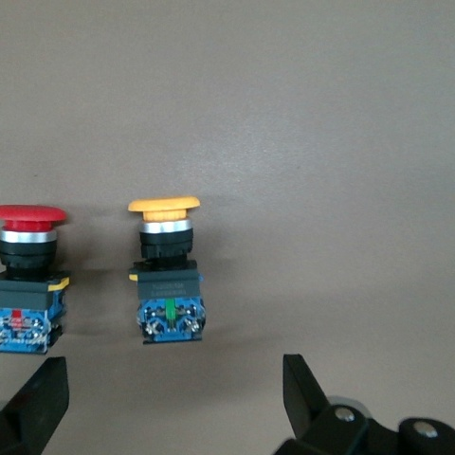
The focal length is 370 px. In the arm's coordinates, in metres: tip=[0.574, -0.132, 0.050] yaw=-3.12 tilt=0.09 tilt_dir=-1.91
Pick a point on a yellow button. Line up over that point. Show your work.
Yellow button: at (167, 275)
Where the gripper would land: (176, 337)
Error right in the image ≈ -0.004 m
Error up in the image ≈ 0.034 m
Image right, in the arm's axes = (cos(yaw), sin(yaw)) = (cos(-3.12), sin(-3.12)) = (-1.000, -0.022)
Image up, in the arm's axes = (-sin(yaw), cos(yaw)) = (0.022, -1.000)
Move = error right · image right + error up · image up = -0.004 · (-1.000, -0.022) + 0.034 · (0.022, -1.000) = (0.005, -0.034) m
Goal = tip + move = (0.574, -0.132) + (0.005, -0.034) = (0.579, -0.166) m
Length of the move = √(0.005² + (-0.034)²) = 0.034 m
Lined up before the move (within 0.02 m)? 0.034 ≥ 0.02, so no
